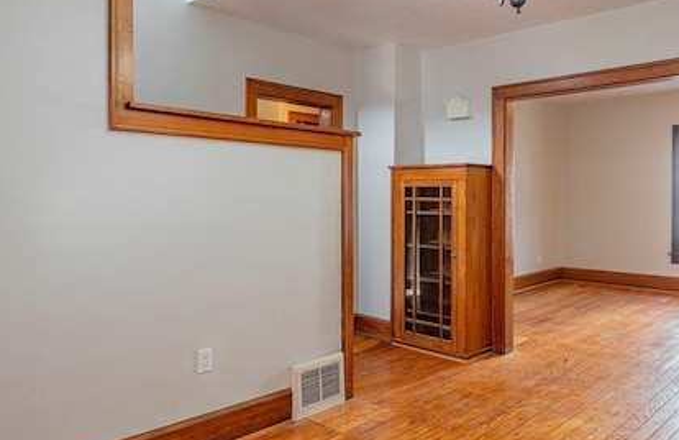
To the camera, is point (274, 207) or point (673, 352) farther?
point (673, 352)

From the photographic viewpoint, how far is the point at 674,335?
4582 mm

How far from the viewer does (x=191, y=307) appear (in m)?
2.73

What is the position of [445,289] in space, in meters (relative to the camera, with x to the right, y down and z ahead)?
(0.86, 0.55, 4.32)

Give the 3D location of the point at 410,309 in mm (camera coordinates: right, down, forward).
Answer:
(609, 743, 4553)

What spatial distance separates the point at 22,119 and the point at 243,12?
2.22m

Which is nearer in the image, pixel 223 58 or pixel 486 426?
pixel 486 426

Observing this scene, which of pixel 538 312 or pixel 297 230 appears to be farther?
pixel 538 312

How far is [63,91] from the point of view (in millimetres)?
2334

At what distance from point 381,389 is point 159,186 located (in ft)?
6.24

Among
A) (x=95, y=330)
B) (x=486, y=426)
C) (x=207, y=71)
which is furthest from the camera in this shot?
(x=207, y=71)

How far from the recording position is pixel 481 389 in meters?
3.48

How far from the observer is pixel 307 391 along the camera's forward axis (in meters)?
3.15

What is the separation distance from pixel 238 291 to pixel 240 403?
0.58m

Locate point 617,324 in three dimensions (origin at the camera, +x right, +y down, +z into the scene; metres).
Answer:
(2.68, 1.00, 5.04)

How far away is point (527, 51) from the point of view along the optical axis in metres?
4.06

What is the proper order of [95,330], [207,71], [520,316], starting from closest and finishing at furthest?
[95,330] < [207,71] < [520,316]

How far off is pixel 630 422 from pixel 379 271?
7.82 ft

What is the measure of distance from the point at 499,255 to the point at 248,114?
2.30 metres

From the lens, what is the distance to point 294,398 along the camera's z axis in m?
3.10

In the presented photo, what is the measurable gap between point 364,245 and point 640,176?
4.33m

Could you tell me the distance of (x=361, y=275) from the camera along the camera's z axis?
4993 mm

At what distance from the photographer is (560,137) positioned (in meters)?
7.46
